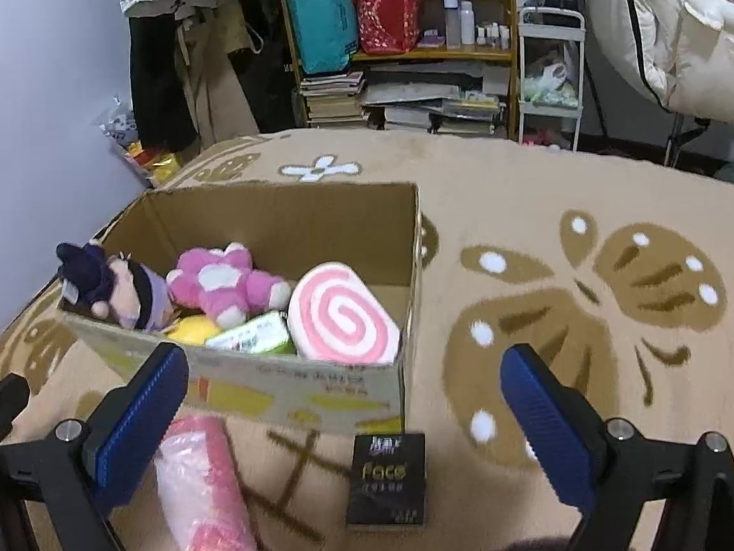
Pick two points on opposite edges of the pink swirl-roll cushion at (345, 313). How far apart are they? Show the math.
Actual size ≈ 5.9 cm
Endpoints: (287, 313), (388, 313)
Apparent size = 388 - 287 = 101 px
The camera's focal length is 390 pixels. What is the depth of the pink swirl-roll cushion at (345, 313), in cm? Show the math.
Distance = focal length * actual size / apparent size = 390 * 5.9 / 101 = 22.8 cm
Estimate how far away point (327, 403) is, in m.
0.211
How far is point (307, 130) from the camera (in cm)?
68.0
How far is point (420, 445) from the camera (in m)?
0.217
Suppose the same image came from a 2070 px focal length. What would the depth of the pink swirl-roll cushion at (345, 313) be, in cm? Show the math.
Distance = focal length * actual size / apparent size = 2070 * 5.9 / 101 = 120.9 cm
